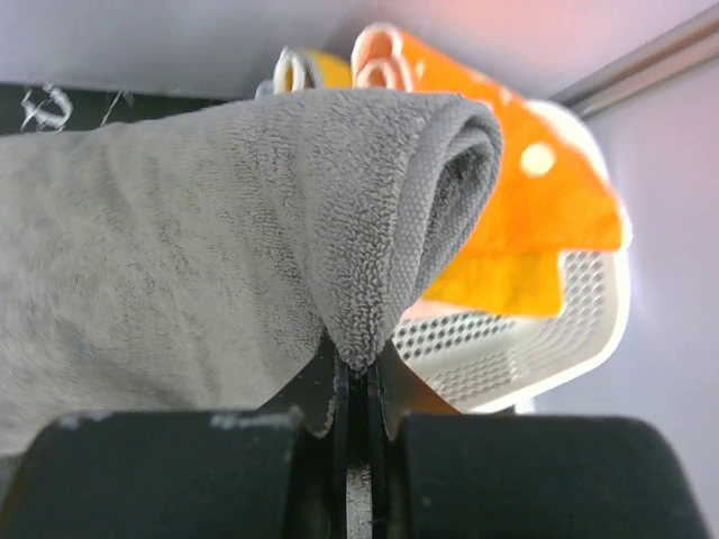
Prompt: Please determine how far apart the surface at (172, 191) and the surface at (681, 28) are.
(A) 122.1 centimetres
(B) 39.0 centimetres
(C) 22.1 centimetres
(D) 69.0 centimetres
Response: (B)

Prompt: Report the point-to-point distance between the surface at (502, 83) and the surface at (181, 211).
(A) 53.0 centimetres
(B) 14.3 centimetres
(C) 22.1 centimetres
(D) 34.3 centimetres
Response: (D)

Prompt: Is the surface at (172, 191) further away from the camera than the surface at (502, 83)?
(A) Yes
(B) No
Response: (B)

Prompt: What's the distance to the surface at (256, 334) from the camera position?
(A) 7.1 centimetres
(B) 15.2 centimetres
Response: (B)

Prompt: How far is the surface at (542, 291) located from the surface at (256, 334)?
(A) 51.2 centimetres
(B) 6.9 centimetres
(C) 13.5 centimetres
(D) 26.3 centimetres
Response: (D)

